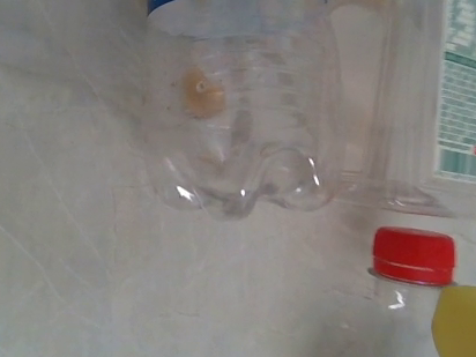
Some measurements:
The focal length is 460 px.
| the red cap @ (408, 254) width (real) | 2.0cm |
| the red cap @ (408, 254) z-depth | 16.9cm |
